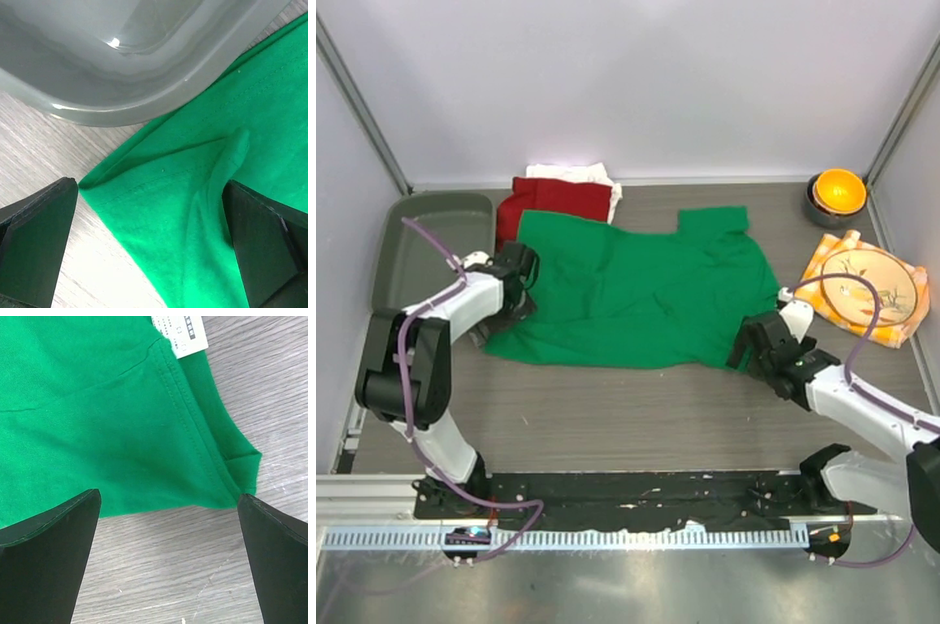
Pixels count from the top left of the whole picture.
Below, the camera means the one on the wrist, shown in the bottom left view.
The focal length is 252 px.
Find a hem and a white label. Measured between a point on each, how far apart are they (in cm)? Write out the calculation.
Hem: pixel (189, 420), depth ~ 16.0 cm
White label: pixel (181, 332), depth ~ 15.6 cm
Offset in the image plane ~ 5.4 cm
Depth offset = 16.0 - 15.6 = 0.4 cm
Straight-line distance = sqrt(offset in the image plane**2 + depth offset**2) = sqrt(5.4**2 + 0.4**2) = 5.4 cm
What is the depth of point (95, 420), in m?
0.168
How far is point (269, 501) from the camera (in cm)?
16.7
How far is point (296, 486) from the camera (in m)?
0.164
